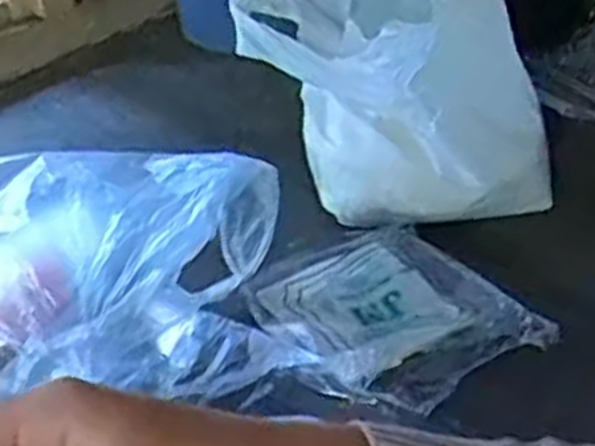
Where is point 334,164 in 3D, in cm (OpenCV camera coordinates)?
(2.7, -4.3, 70.4)

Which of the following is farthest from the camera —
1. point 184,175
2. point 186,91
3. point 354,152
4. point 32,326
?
point 186,91

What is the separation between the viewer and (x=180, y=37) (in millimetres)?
983

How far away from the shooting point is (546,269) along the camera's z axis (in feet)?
2.370

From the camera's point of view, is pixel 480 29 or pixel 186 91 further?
pixel 186 91

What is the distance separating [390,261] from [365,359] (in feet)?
0.345

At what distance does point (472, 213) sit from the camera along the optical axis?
2.303 feet

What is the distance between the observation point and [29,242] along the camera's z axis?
58.9 centimetres

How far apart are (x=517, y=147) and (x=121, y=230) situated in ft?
0.956

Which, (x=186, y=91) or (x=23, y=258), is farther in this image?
(x=186, y=91)

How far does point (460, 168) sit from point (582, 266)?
0.143m

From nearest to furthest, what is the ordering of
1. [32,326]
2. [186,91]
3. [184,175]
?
[32,326], [184,175], [186,91]

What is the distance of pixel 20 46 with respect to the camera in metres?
0.935

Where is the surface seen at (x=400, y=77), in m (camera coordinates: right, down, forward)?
(0.071, -0.100, 0.647)

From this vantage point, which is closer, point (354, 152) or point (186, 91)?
point (354, 152)

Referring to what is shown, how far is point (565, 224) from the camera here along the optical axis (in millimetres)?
738

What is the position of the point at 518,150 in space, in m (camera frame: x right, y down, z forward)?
(0.161, -0.053, 0.688)

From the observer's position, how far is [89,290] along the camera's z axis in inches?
22.59

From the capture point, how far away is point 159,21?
3.207 feet

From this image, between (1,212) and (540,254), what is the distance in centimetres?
39.2

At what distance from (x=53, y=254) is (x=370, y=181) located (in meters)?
0.234

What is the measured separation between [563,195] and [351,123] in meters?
0.181

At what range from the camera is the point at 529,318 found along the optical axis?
1.968ft
